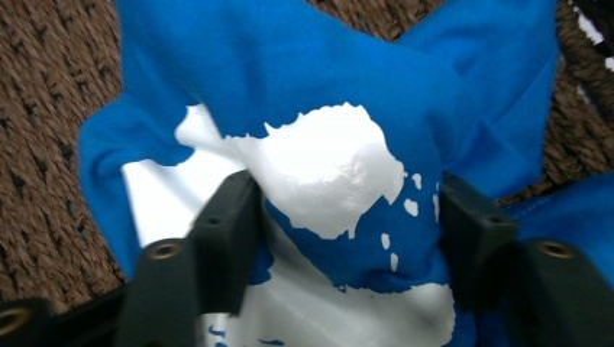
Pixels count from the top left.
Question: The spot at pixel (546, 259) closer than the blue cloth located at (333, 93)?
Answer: yes

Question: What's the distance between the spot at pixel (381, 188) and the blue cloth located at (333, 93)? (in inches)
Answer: Roughly 1.1 in in a straight line.

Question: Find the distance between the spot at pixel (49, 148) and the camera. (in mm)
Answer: 123 mm from the camera.

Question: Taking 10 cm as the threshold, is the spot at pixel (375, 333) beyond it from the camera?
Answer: no

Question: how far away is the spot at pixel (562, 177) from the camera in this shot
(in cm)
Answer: I'd estimate 11.7 cm.

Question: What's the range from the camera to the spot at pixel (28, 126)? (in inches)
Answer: Its depth is about 4.8 in.

